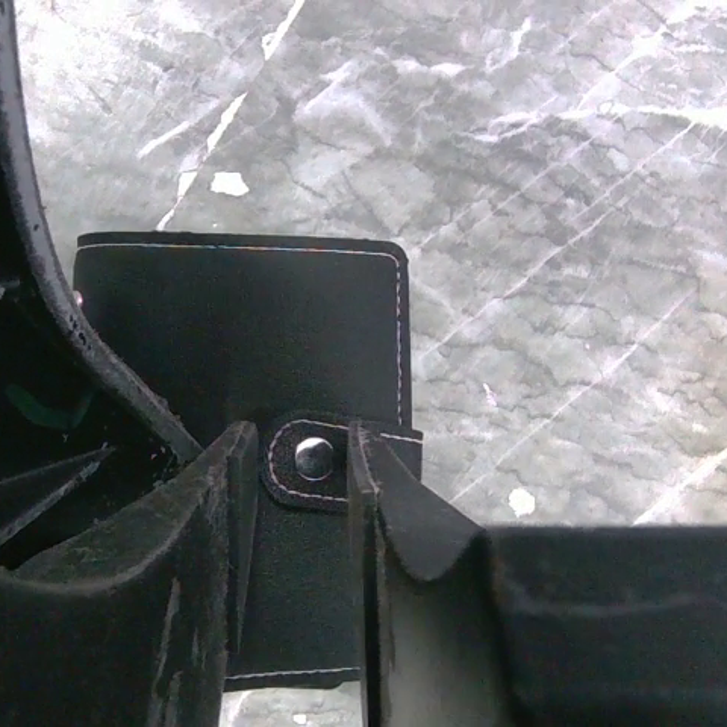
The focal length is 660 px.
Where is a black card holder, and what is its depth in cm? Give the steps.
Location: (256, 324)
Opposite edges: (238, 235), (273, 685)
Size in pixels = √((273 − 238)² + (685 − 235)²) = 451 px
Real size ≈ 10.2 cm
Distance from the camera = focal length × real size ÷ size in pixels = 660 × 10.2 ÷ 451 = 14.9 cm
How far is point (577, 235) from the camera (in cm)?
17.8
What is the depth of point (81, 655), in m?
0.05
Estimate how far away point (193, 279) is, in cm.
14.7
